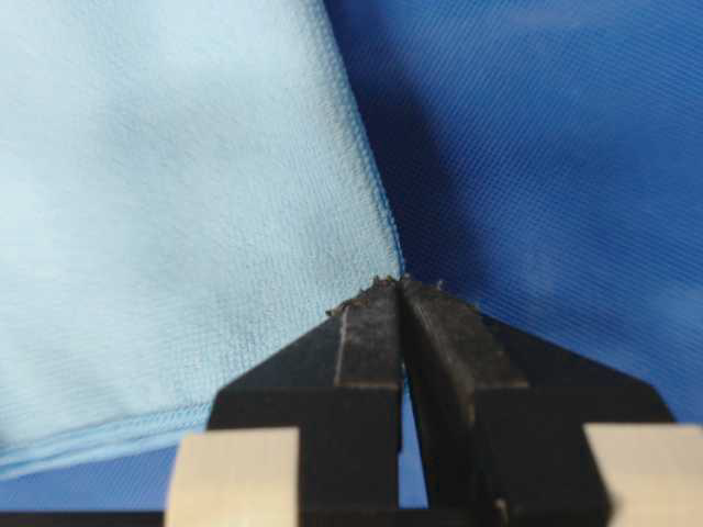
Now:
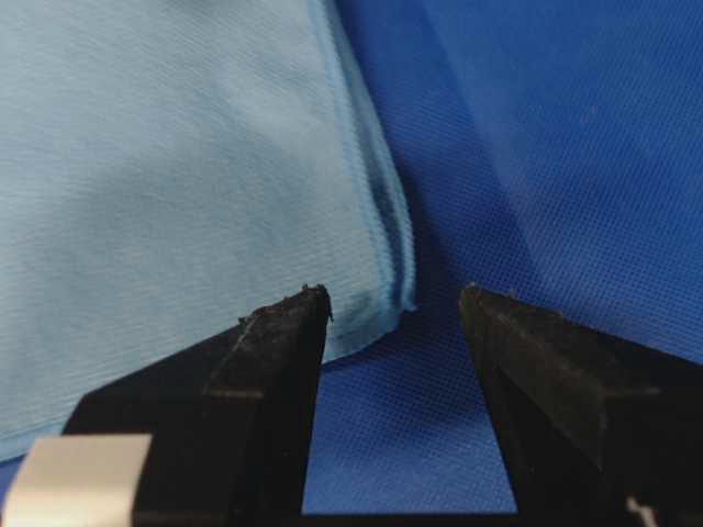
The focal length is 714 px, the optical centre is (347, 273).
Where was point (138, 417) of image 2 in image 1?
on the gripper
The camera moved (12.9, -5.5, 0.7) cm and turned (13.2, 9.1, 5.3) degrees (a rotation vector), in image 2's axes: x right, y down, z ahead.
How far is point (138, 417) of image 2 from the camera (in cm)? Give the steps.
In image 1: it moves with the camera, so can't triangulate
Depth by eye ≈ 7.9 cm
